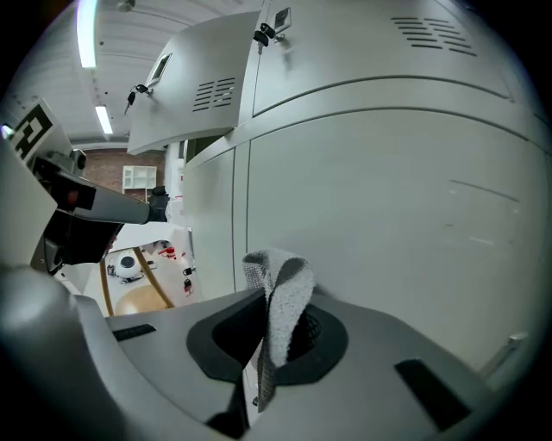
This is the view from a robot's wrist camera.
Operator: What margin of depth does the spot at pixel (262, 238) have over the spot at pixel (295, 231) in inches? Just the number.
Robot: 1.0
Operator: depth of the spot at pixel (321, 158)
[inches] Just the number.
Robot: 3.6
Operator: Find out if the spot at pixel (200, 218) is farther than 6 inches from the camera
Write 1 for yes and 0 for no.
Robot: 1
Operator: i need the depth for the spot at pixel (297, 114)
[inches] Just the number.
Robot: 3.8
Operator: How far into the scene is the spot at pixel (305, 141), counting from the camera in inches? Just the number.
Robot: 3.8
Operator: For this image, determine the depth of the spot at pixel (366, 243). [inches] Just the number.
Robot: 3.0
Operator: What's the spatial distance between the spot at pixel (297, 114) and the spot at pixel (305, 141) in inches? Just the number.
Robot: 1.2
